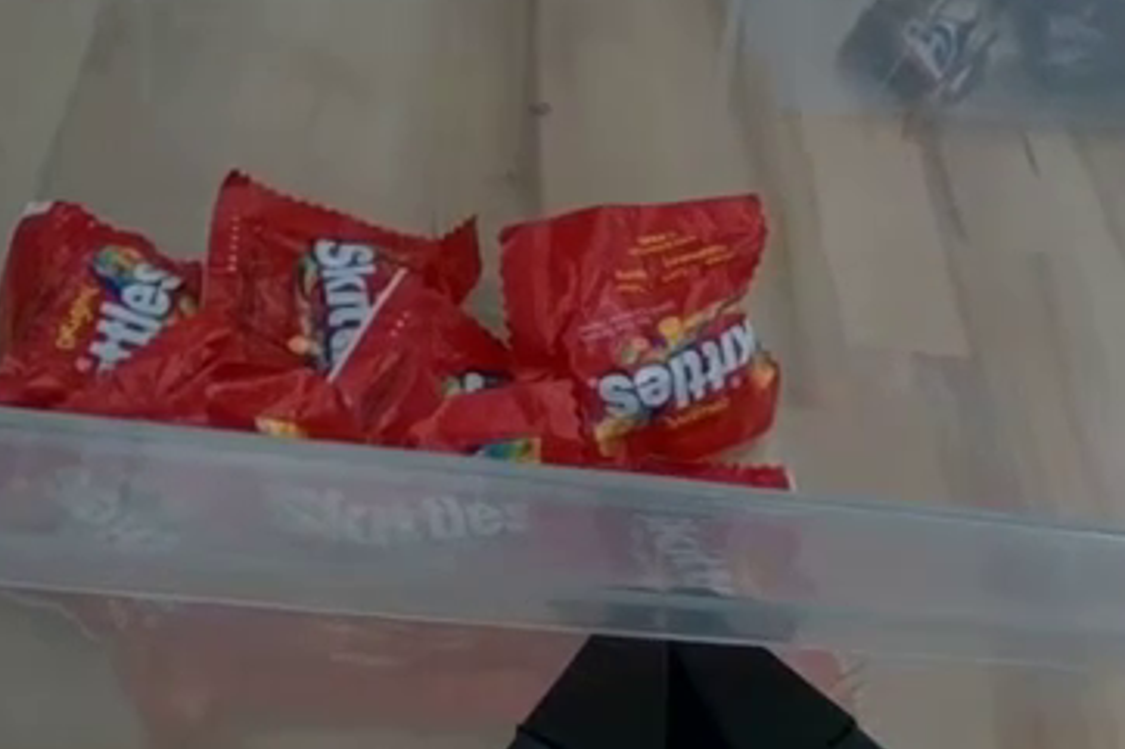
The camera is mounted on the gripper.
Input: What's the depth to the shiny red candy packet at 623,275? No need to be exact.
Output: Around 9 in.
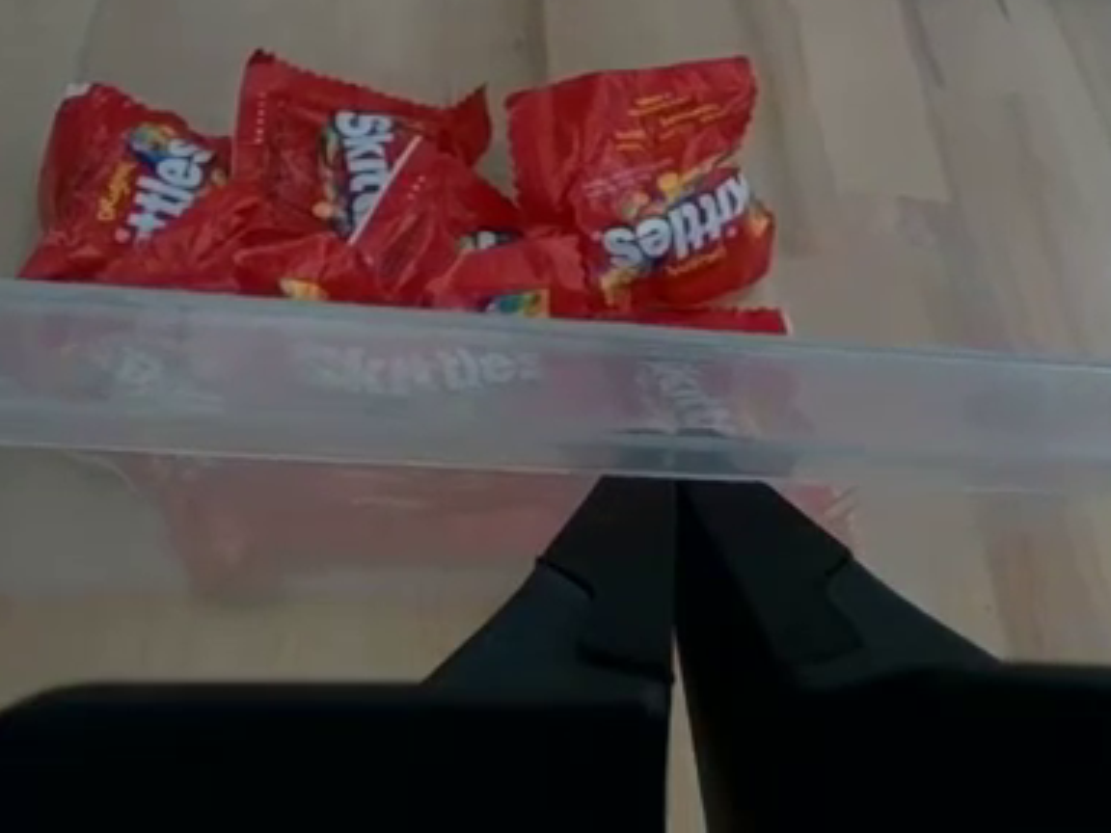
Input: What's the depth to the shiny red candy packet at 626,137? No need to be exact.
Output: Around 9 in.
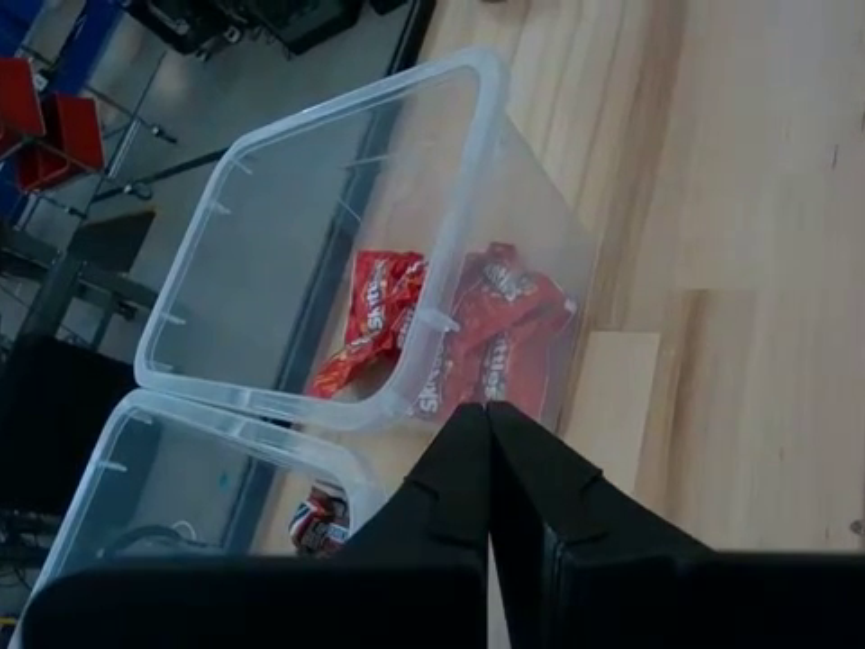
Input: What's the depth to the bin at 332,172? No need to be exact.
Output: Around 17 in.
